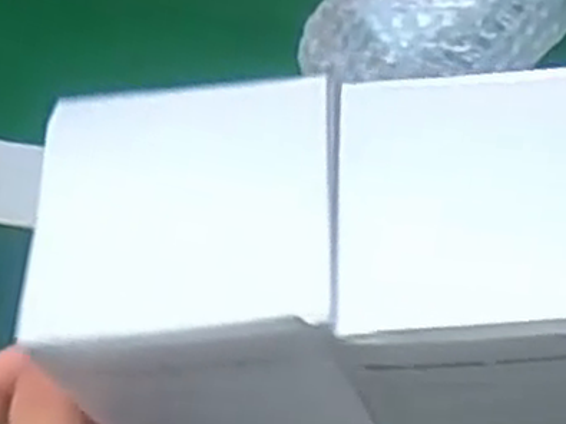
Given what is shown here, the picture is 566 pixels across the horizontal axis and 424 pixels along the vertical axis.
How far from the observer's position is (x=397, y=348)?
0.800 ft

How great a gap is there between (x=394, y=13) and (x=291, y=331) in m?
0.228

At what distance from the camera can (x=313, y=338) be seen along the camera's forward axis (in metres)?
0.247

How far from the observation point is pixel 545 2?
0.427 metres

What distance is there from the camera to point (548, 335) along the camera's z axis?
0.778 ft

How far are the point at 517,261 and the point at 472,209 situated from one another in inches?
0.69

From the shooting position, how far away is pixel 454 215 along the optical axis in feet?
0.831

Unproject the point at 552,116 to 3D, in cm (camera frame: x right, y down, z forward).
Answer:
(6.6, -2.4, 25.8)

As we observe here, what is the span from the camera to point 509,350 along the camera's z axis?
242 mm

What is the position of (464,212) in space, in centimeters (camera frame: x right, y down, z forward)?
(4.3, 0.0, 25.3)

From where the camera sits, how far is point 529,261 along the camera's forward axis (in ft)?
0.795

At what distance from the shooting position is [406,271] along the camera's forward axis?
248 mm

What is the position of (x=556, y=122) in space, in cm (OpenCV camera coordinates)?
(6.7, -2.2, 25.7)

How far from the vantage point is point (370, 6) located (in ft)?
1.484

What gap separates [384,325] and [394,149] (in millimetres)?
46
